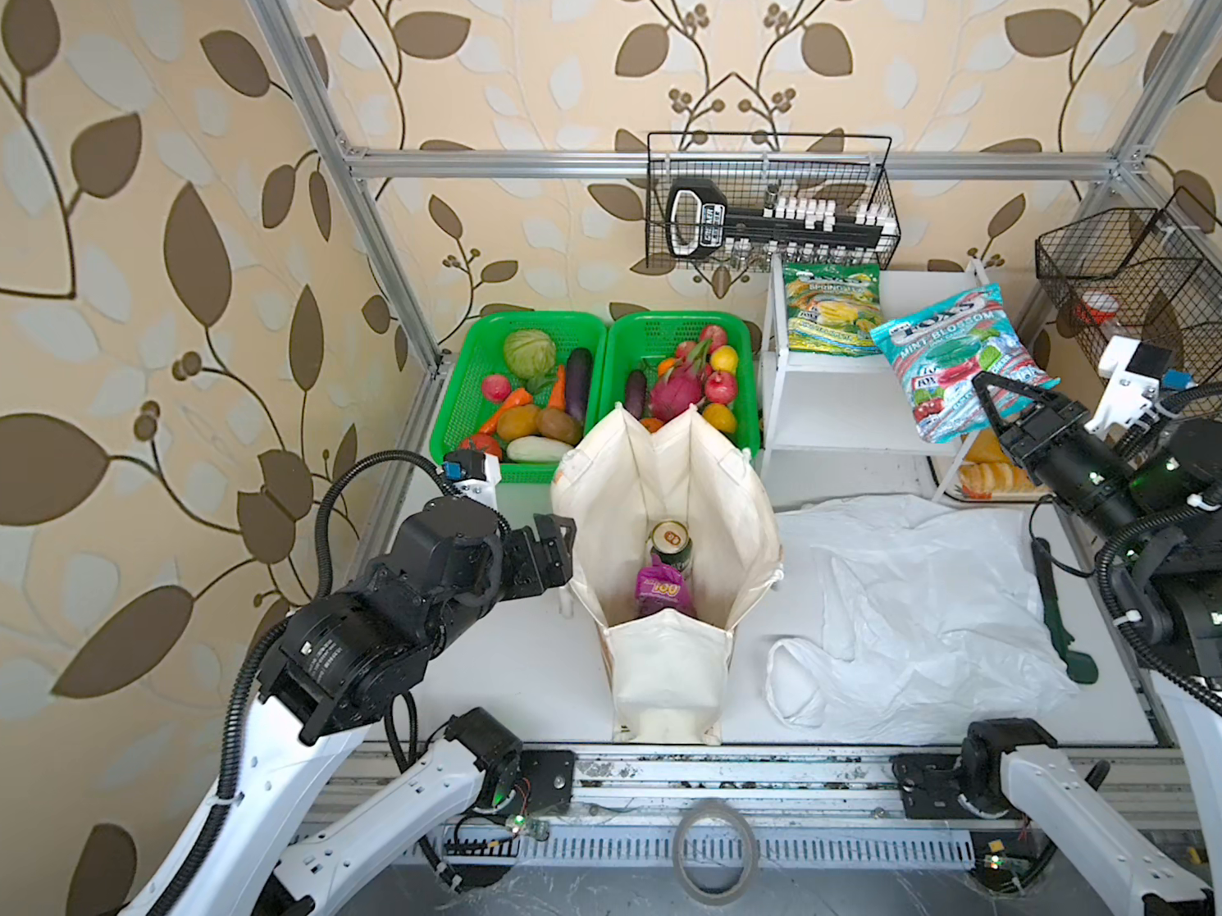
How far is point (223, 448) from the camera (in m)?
0.719
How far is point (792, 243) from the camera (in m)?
0.876
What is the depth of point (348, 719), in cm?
39.7
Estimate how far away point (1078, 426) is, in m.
0.504
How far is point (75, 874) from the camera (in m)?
0.551
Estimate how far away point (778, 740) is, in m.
0.789
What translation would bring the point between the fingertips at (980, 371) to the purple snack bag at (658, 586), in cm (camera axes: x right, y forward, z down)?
-31.8, 20.3, 26.3
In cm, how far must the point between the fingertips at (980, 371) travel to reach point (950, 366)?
2.7
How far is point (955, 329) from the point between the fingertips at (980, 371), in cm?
5.8
